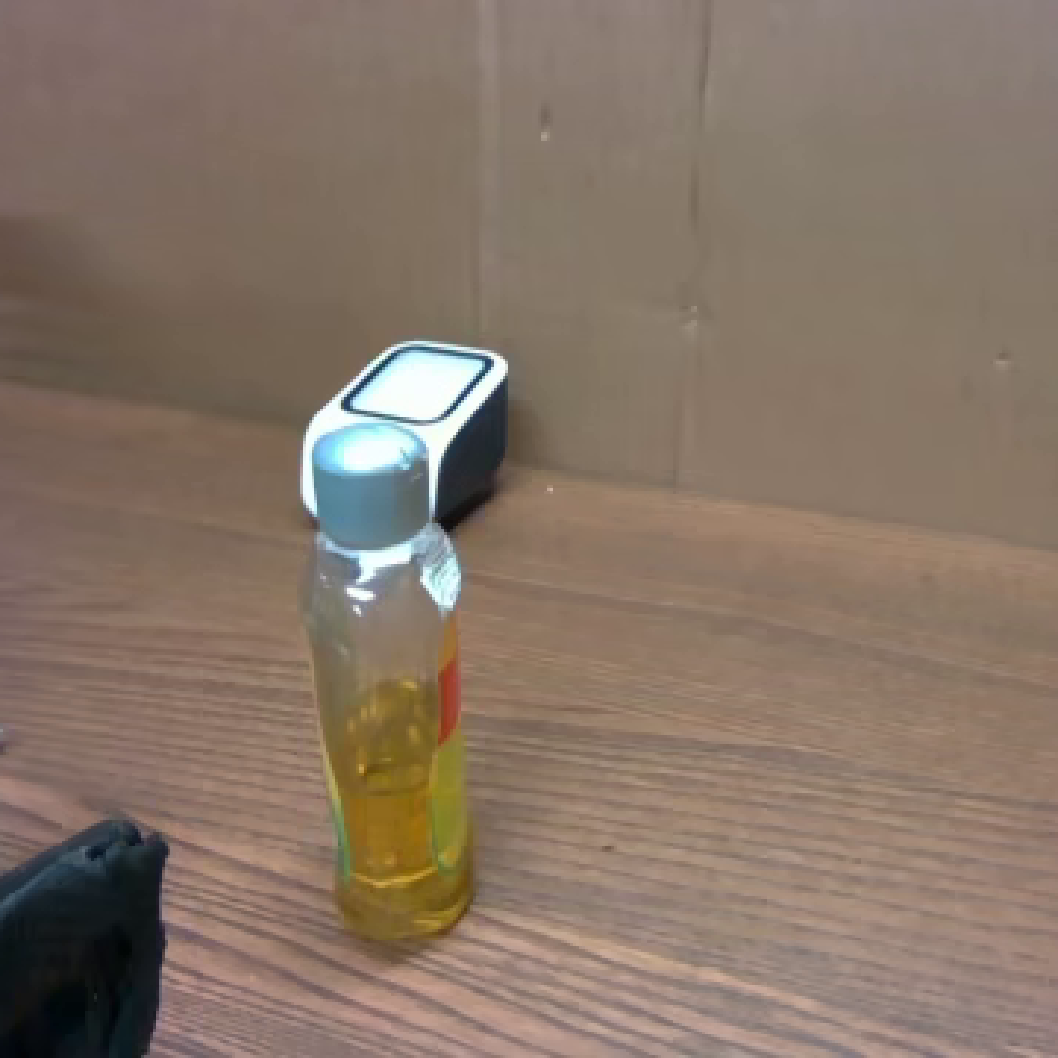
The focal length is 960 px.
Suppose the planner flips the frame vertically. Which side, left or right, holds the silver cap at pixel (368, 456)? Left
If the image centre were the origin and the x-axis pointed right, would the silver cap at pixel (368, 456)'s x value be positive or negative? Negative
